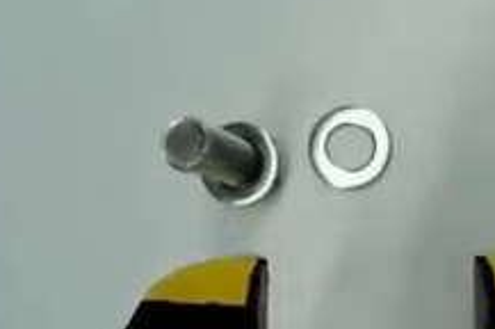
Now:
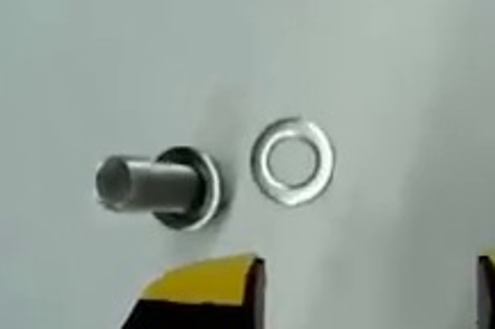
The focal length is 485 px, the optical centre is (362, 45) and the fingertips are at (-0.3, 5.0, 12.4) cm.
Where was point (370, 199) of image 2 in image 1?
[420, 192]
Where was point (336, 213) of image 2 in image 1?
[384, 203]
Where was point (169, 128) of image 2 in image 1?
[229, 104]
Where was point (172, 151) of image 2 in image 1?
[233, 125]
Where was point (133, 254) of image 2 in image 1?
[176, 228]
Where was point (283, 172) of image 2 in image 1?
[340, 156]
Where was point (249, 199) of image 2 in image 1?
[303, 180]
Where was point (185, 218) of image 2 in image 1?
[239, 191]
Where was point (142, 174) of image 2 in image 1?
[215, 136]
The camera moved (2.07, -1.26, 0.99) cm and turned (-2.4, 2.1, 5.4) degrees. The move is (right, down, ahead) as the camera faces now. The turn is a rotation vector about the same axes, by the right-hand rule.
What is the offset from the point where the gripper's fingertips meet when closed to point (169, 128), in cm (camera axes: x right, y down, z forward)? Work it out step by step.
In image 1: (229, 104)
Lens distortion: too large to triangulate
Depth ~ 21.6 cm
Right of the camera ~ -9.2 cm
Down from the camera ~ 4.0 cm
From the fingertips = (right, down, depth) - fingertips = (-9.2, 4.0, 21.6) - (-0.3, 5.0, 12.4) = (-8.9, -1.0, 9.2) cm
If I closed now, would that point be between the fingertips? no
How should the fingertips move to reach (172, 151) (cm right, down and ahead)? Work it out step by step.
In image 1: (233, 125)
Lens distortion: too large to triangulate
Depth ~ 20.1 cm
Right of the camera ~ -8.5 cm
Down from the camera ~ 4.7 cm
From the fingertips = (right, down, depth) - fingertips = (-8.5, 4.7, 20.1) - (-0.3, 5.0, 12.4) = (-8.2, -0.3, 7.7) cm
If I closed now, would that point be between the fingertips? no
